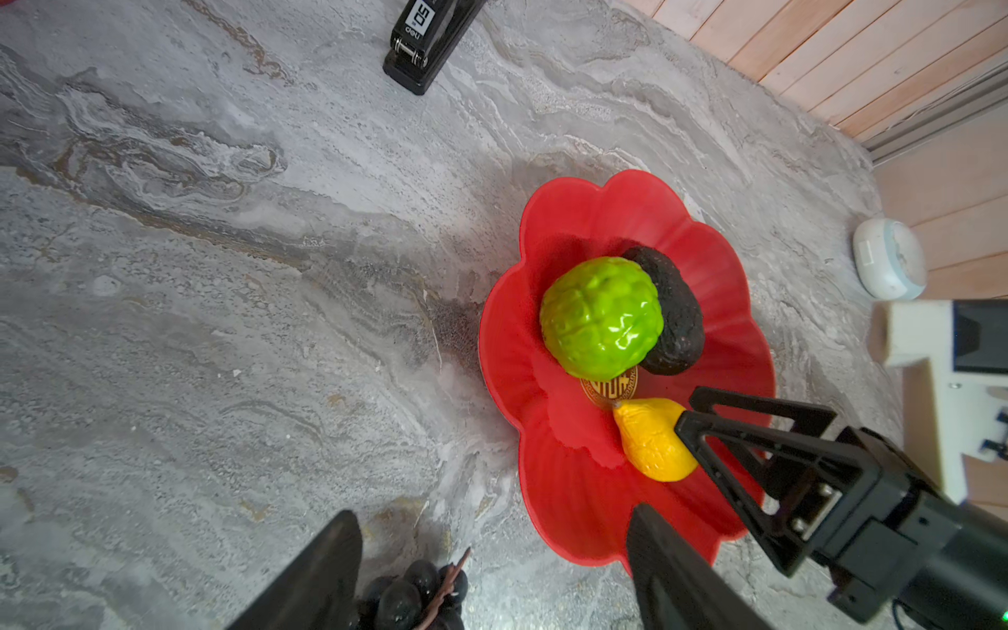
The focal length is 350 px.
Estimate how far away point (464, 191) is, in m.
0.26
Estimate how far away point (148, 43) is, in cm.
20.3
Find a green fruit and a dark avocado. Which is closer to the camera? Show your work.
Green fruit: at (600, 311), depth ~ 20.6 cm
Dark avocado: at (677, 350), depth ~ 24.2 cm
Comparison: 20.6 < 24.2
Closer: green fruit
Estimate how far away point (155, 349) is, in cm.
17.7
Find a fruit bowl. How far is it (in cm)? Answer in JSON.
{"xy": [583, 486], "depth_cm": 22.6}
